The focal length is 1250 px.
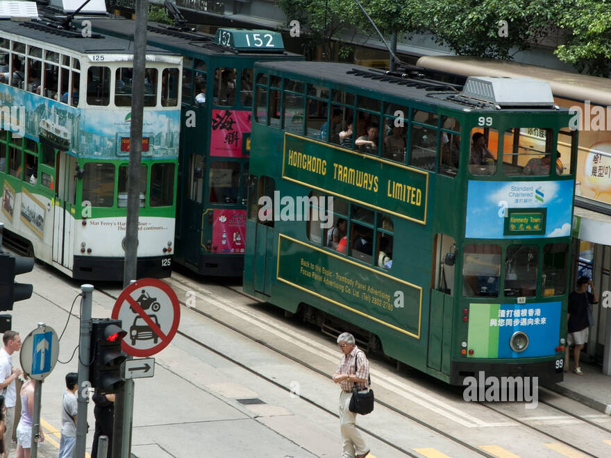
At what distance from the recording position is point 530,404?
16.7 metres

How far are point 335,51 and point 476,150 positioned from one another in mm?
24603

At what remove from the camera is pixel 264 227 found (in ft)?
67.5

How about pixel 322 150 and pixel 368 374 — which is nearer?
pixel 368 374

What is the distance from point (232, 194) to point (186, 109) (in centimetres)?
172

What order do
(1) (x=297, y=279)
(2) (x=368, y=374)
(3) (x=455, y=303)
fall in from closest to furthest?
(2) (x=368, y=374), (3) (x=455, y=303), (1) (x=297, y=279)

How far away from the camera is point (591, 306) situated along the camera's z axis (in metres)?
19.0

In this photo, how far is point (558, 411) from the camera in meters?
16.6

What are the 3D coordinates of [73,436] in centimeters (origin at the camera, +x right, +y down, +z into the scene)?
(-232, 208, 1246)

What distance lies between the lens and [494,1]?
26.4 m

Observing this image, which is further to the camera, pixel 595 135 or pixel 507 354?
pixel 595 135

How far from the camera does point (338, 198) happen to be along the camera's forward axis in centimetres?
1870

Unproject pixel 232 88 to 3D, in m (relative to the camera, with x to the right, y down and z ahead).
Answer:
(-1.27, -2.44, 21.71)

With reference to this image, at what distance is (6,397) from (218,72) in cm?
1002

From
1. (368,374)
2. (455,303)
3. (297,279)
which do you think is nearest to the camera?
(368,374)

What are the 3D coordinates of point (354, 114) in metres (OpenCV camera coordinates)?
(0.72, -1.67, 18.32)

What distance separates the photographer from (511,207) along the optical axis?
53.2 feet

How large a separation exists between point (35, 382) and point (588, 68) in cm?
1778

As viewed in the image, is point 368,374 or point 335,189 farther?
point 335,189

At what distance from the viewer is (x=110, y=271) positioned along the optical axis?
21172mm

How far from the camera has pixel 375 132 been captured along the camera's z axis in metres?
17.9

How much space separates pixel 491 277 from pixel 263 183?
17.9ft

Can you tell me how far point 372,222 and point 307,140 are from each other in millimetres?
2035
